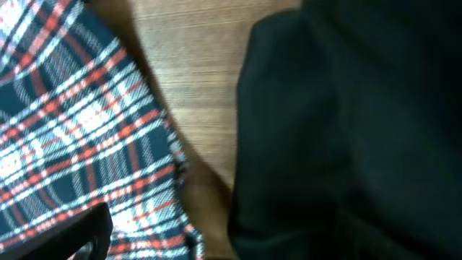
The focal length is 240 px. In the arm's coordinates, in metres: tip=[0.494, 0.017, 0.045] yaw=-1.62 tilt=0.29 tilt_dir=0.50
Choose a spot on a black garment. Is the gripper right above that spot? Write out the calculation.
Black garment: pixel (318, 138)
Going straight down, the gripper lands at: (241, 173)
Error right in the picture ≈ 0.042 m
Error up in the picture ≈ 0.024 m
Picture right, in the arm's axes = (cos(yaw), sin(yaw)) = (cos(-1.62), sin(-1.62)) = (-0.049, -0.999)
Picture up, in the arm's axes = (-sin(yaw), cos(yaw)) = (0.999, -0.049)
Move = error right · picture right + error up · picture up = 0.042 · (-0.049, -0.999) + 0.024 · (0.999, -0.049) = (0.022, -0.043) m
Goal = tip + move = (0.494, 0.017) + (0.022, -0.043) = (0.516, -0.026) m
Distance to move = √(0.022² + (-0.043)²) = 0.048 m
Lined up (within 0.02 m)? 0.048 ≥ 0.02, so no
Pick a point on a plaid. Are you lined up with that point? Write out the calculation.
Plaid: pixel (92, 152)
Going straight down, the gripper lands at: (241, 173)
Error right in the picture ≈ -0.103 m
Error up in the picture ≈ 0.006 m
Picture right, in the arm's axes = (cos(yaw), sin(yaw)) = (cos(-1.62), sin(-1.62)) = (-0.049, -0.999)
Picture up, in the arm's axes = (-sin(yaw), cos(yaw)) = (0.999, -0.049)
Move = error right · picture right + error up · picture up = -0.103 · (-0.049, -0.999) + 0.006 · (0.999, -0.049) = (0.011, 0.103) m
Goal = tip + move = (0.494, 0.017) + (0.011, 0.103) = (0.505, 0.120) m
Distance to move = √(0.011² + 0.103²) = 0.104 m
Lined up (within 0.02 m)? 0.104 ≥ 0.02, so no
